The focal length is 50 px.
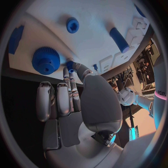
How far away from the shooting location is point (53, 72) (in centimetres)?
13.0

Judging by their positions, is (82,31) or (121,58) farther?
(121,58)

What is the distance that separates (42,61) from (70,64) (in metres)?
0.066

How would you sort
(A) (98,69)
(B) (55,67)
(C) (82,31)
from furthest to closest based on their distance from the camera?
(A) (98,69), (B) (55,67), (C) (82,31)

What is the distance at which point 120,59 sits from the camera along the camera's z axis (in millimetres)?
178

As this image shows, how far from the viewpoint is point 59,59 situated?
0.091 meters

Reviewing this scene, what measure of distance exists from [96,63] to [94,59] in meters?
0.029

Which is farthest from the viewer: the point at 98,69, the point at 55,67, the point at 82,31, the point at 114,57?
the point at 98,69

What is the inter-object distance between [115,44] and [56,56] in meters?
0.155

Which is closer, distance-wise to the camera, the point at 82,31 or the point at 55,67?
the point at 82,31

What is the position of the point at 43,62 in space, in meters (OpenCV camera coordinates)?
(-0.070, -0.031, 0.062)

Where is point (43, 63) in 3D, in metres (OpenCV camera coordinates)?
(-0.069, -0.028, 0.063)

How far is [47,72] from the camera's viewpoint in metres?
0.087

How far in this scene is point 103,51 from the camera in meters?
0.117

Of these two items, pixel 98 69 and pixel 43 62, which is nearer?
pixel 43 62

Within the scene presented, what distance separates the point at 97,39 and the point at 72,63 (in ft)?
0.240

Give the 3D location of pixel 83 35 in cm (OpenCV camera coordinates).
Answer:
(0.2, -6.2, 6.0)

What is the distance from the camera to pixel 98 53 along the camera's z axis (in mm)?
117

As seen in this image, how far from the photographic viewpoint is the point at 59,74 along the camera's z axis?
150 millimetres

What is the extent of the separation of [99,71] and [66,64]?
0.186 m

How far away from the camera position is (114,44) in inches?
3.92

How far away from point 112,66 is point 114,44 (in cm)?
13.6

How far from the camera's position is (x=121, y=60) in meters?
0.189
